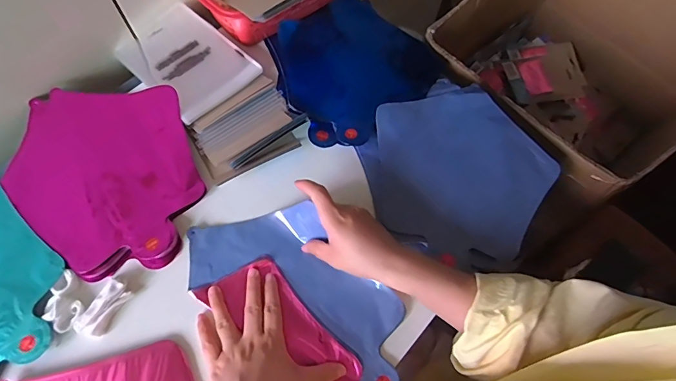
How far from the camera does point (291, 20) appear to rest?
0.58m

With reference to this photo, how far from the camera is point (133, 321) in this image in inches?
16.67

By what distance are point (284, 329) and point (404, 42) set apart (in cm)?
47.4

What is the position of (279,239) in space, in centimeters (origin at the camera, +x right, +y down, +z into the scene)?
(-6.8, 5.8, 46.6)

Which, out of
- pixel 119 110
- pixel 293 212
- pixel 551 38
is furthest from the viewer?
pixel 551 38

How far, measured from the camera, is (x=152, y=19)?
0.59 m

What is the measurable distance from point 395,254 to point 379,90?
10.62 inches

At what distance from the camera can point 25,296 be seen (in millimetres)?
422

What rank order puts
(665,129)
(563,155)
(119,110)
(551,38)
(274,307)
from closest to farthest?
(274,307), (119,110), (563,155), (665,129), (551,38)

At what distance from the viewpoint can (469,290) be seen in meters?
0.39

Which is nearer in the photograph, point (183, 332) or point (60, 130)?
point (183, 332)

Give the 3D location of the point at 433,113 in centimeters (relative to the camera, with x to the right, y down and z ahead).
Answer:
(12.8, -10.3, 54.0)

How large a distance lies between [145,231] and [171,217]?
3.1cm

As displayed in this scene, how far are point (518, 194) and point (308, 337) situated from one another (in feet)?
1.03

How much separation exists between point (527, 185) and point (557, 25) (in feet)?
2.19

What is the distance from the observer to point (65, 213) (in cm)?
46.3

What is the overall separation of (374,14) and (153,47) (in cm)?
34.0

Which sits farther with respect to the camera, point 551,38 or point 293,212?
point 551,38

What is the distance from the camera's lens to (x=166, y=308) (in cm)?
43.1

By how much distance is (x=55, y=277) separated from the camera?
432 mm

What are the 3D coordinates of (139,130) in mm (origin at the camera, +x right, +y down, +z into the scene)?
(-250, -75, 505)

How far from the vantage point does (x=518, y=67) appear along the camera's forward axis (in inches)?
36.50

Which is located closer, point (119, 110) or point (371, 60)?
point (119, 110)
